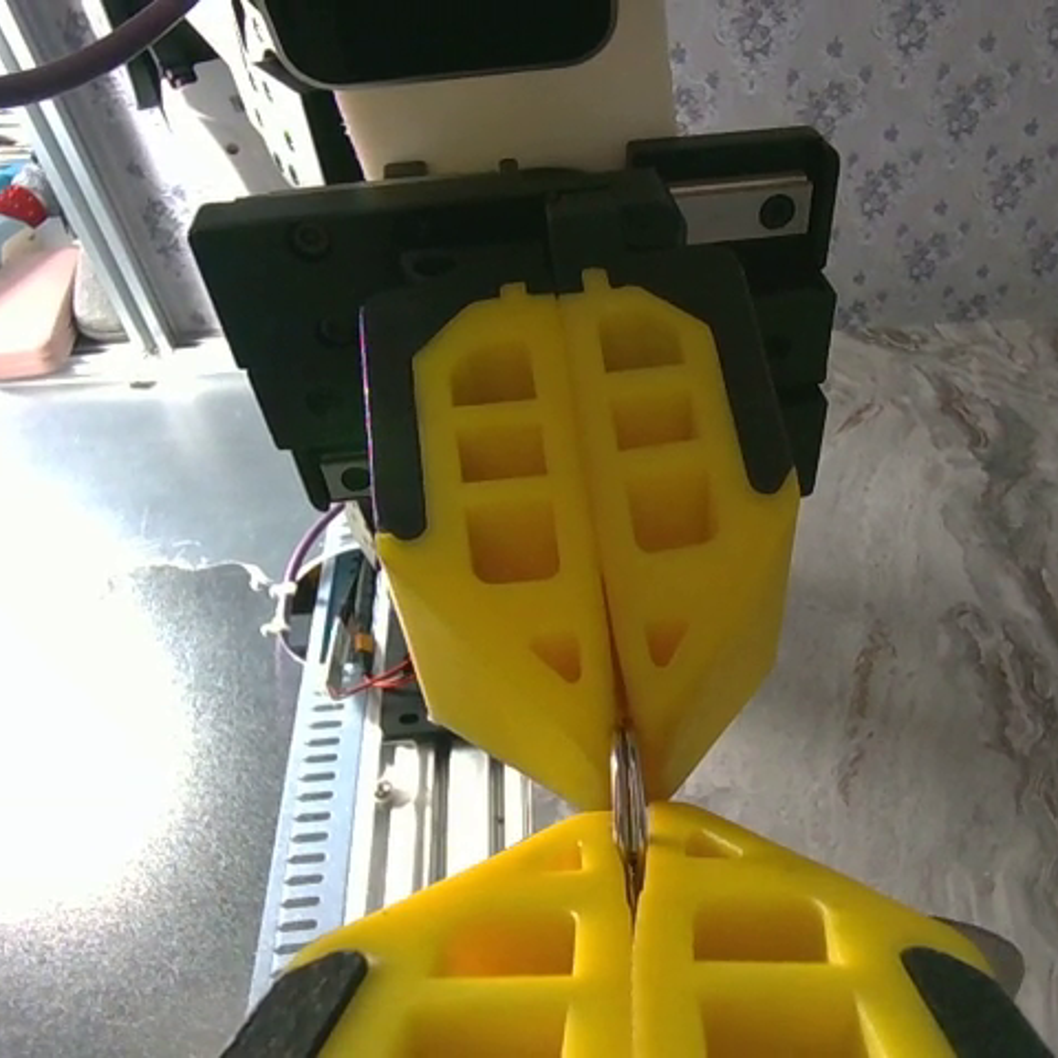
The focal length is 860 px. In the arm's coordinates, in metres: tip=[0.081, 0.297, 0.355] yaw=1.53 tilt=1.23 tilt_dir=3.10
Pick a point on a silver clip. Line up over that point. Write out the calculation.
Silver clip: at (627, 776)
Where the gripper would land: (632, 855)
Offset right in the picture ≈ -0.001 m
Offset up in the picture ≈ 0.004 m
Picture right, in the arm's axes = (cos(yaw), sin(yaw)) = (cos(1.53), sin(1.53)) = (0.041, 0.999)
Picture up, in the arm's axes = (-sin(yaw), cos(yaw)) = (-0.999, 0.041)
Move = offset right × picture right + offset up × picture up = -0.001 × (0.041, 0.999) + 0.004 × (-0.999, 0.041) = (-0.004, -0.001) m
Target = tip + move = (0.081, 0.297) + (-0.004, -0.001) = (0.077, 0.296) m
Distance to move = √((-0.004)² + (-0.001)²) = 0.004 m
Lined up before the move (within 0.02 m)? 0.004 < 0.02, so yes
